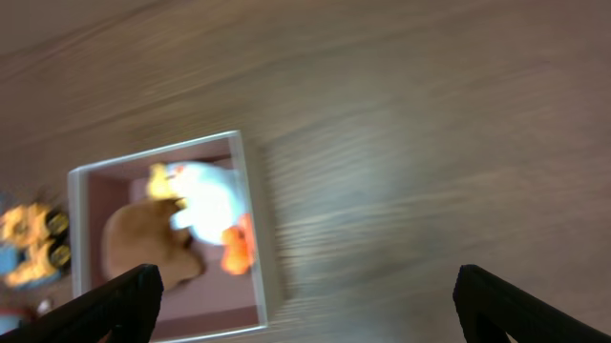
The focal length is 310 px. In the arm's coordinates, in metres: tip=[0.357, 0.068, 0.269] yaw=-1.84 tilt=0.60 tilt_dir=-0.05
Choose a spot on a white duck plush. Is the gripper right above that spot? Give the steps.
White duck plush: pixel (206, 184)
Going straight down, the gripper lands at: (336, 235)
Offset right in the image ≈ -0.138 m
Offset up in the image ≈ 0.055 m
Image right, in the arm's axes = (cos(yaw), sin(yaw)) = (cos(-1.84), sin(-1.84)) = (-0.266, -0.964)
Image up, in the arm's axes = (-sin(yaw), cos(yaw)) = (0.964, -0.266)
Move = offset right × image right + offset up × image up = -0.138 × (-0.266, -0.964) + 0.055 × (0.964, -0.266) = (0.090, 0.118) m
Goal = tip + move = (0.357, 0.068) + (0.090, 0.118) = (0.447, 0.186) m
Length of the move = √(0.090² + 0.118²) = 0.148 m
Lined up (within 0.02 m)? 0.148 ≥ 0.02, so no
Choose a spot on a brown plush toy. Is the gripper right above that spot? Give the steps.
Brown plush toy: pixel (143, 241)
Going straight down, the gripper lands at: (336, 235)
Offset right in the image ≈ -0.205 m
Offset up in the image ≈ -0.007 m
Image right, in the arm's axes = (cos(yaw), sin(yaw)) = (cos(-1.84), sin(-1.84)) = (-0.266, -0.964)
Image up, in the arm's axes = (-sin(yaw), cos(yaw)) = (0.964, -0.266)
Move = offset right × image right + offset up × image up = -0.205 × (-0.266, -0.964) + (-0.007) × (0.964, -0.266) = (0.048, 0.199) m
Goal = tip + move = (0.357, 0.068) + (0.048, 0.199) = (0.405, 0.267) m
Length of the move = √(0.048² + 0.199²) = 0.205 m
Lined up (within 0.02 m)? 0.205 ≥ 0.02, so no
